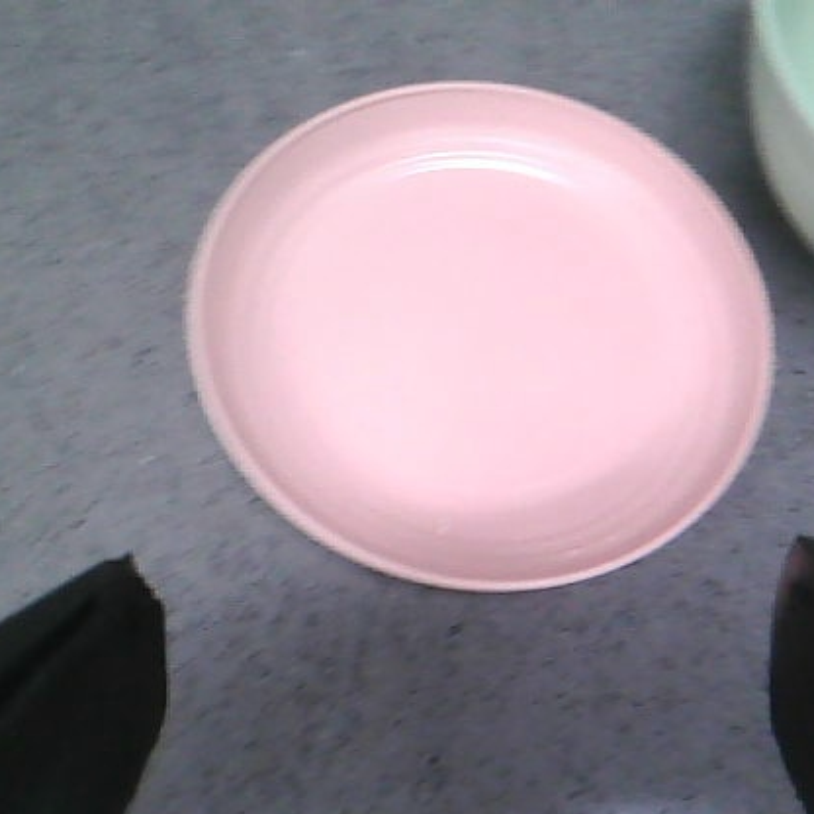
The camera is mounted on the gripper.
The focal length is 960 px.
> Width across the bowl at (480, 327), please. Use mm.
Just about 198 millimeters.
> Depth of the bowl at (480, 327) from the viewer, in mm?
Approximately 353 millimeters.
